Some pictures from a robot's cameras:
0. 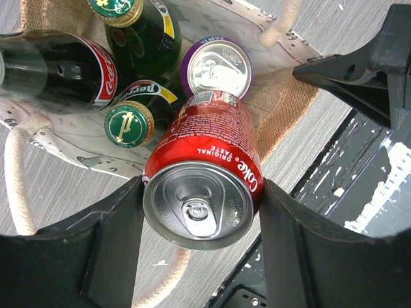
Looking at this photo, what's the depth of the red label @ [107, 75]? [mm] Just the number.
185
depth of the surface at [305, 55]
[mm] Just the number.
191
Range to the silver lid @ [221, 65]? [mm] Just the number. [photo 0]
210
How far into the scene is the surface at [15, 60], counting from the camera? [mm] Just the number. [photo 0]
108
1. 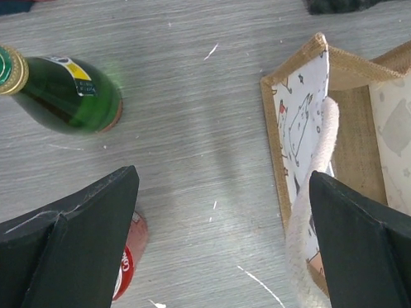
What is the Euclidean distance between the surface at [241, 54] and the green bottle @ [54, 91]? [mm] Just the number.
213
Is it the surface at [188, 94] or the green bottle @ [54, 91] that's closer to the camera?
green bottle @ [54, 91]
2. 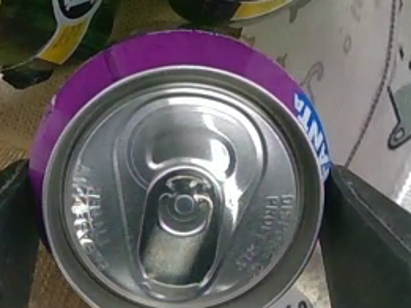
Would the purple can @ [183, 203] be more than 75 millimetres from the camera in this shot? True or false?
true
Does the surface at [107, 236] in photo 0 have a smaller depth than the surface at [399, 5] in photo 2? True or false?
true
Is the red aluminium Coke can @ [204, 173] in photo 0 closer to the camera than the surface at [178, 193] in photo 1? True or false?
true
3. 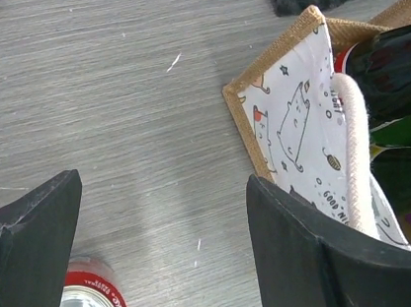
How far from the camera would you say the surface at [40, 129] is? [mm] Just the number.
332
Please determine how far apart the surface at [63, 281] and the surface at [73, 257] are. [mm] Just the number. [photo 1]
7
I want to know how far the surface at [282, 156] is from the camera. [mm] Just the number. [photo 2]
121
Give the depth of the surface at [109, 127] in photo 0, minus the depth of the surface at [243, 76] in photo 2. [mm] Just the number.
29
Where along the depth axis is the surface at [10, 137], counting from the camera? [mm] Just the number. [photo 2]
278
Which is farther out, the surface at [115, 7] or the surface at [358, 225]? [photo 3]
surface at [115, 7]
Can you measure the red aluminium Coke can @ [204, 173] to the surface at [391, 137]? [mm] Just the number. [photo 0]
365
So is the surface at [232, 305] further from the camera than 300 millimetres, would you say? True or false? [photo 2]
false
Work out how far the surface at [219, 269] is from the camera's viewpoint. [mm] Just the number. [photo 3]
353
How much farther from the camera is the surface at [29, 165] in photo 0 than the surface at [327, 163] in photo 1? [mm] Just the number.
153
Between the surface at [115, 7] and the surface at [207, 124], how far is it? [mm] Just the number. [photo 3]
148
